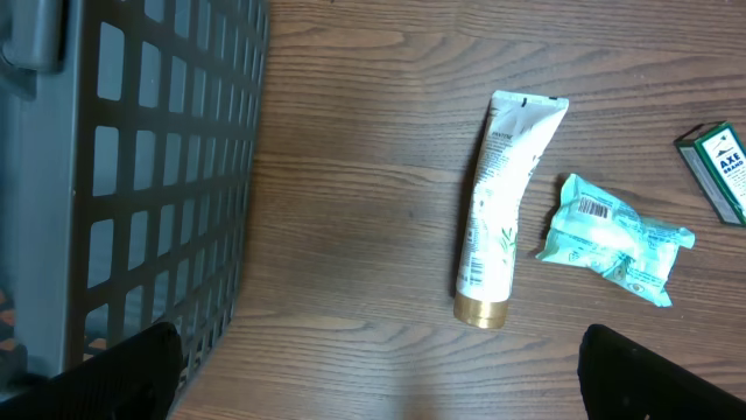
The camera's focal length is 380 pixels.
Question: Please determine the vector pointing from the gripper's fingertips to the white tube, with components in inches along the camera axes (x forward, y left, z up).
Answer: (8.4, -4.9, 4.3)

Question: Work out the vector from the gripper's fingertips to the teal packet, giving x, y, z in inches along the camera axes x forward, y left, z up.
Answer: (8.9, -8.0, 0.3)

